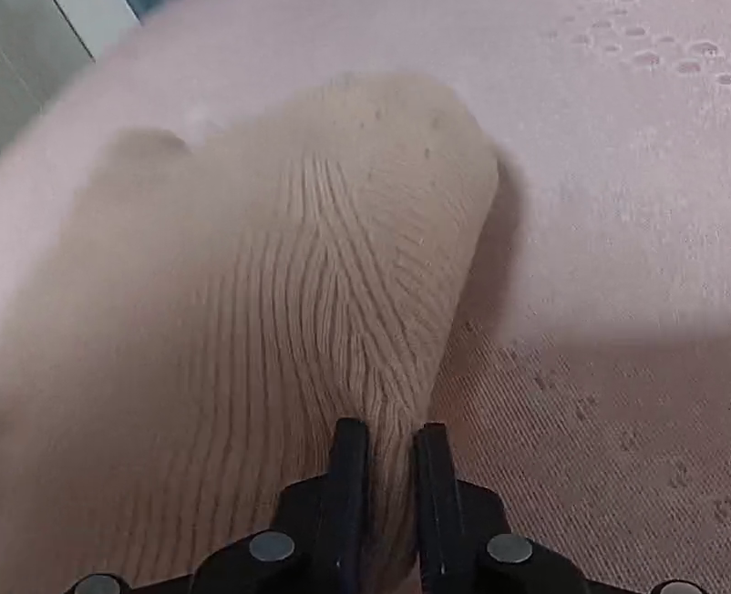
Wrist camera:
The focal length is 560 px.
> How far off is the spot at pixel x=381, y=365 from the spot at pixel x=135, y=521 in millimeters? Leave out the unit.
64
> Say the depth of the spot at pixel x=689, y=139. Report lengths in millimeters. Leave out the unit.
174
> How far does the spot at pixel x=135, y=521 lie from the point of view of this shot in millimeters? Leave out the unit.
109
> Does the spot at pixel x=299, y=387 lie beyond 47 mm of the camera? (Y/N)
Y
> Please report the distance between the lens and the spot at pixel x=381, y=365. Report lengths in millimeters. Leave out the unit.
111
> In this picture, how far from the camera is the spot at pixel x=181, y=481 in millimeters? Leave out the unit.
110
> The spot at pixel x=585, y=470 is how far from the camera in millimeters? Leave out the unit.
115
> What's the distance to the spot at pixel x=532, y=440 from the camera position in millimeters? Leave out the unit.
127
